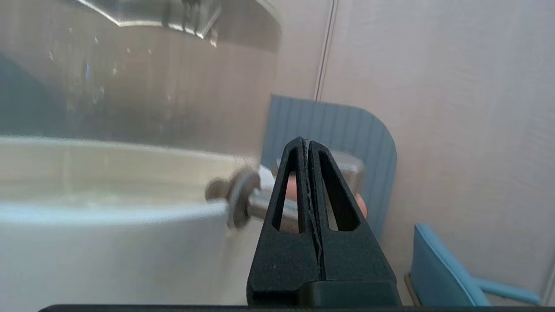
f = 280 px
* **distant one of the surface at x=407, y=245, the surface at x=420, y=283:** surface at x=407, y=245
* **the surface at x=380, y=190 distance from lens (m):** 1.00
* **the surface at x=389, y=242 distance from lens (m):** 1.02
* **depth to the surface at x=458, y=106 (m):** 0.90
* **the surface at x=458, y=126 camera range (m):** 0.90
